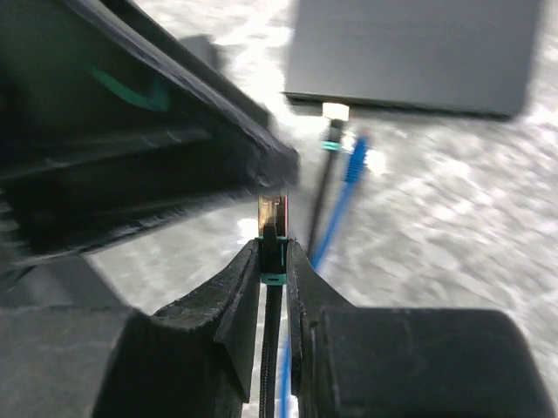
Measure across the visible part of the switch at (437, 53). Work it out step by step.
True size ≈ 15.4 cm
Edge pixels: (291, 44), (533, 60)
Size in pixels = √((533 − 291)² + (60 − 44)²) = 243 px
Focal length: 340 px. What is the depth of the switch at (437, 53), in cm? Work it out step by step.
Depth = focal length × true size / size in pixels = 340 × 15.4 / 243 = 21.5 cm
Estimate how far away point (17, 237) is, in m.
0.084
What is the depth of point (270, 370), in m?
0.146
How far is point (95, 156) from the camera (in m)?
0.089
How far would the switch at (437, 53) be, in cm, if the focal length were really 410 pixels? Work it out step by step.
Depth = focal length × true size / size in pixels = 410 × 15.4 / 243 = 26.0 cm
